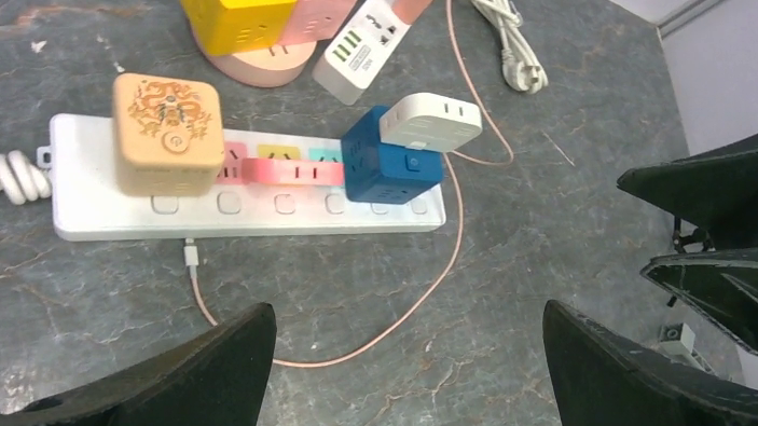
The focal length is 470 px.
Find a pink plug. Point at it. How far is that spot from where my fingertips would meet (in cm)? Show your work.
Where the fingertips would meet: pixel (406, 310), depth: about 14.9 cm
Pink plug: pixel (276, 172), depth: about 30.5 cm
Ahead = object depth - fingertip depth = 30.5 - 14.9 = 15.6 cm
Right of the fingertips: about -8.7 cm
Down from the fingertips: about -7.1 cm
Distance = sqrt(ahead^2 + right^2 + down^2) = sqrt(15.6^2 + (-8.7)^2 + (-7.1)^2) = 19.2 cm
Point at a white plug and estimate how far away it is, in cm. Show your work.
Position in the image: (432, 123)
Opposite edges: (382, 115), (481, 128)
Span in the image = sqrt((481 - 382)^2 + (128 - 115)^2) = 100 px
Real span: about 7.0 cm
Distance from the camera = focal length * real span / span in the image = 470 * 7.0 / 100 = 32.9 cm
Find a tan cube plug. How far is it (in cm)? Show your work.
Position in the image: (168, 128)
Opposite edges: (168, 78), (168, 195)
Span in the image = 195 - 78 = 117 px
Real span: about 7.2 cm
Distance from the camera = focal length * real span / span in the image = 470 * 7.2 / 117 = 28.9 cm
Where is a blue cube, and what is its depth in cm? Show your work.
Position in the image: (390, 172)
Opposite edges: (349, 130), (415, 197)
Span in the image = sqrt((415 - 349)^2 + (197 - 130)^2) = 94 px
Real span: about 7.6 cm
Distance from the camera = focal length * real span / span in the image = 470 * 7.6 / 94 = 38.0 cm
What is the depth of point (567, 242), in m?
0.582
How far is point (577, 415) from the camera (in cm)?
11.8
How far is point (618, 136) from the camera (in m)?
0.708
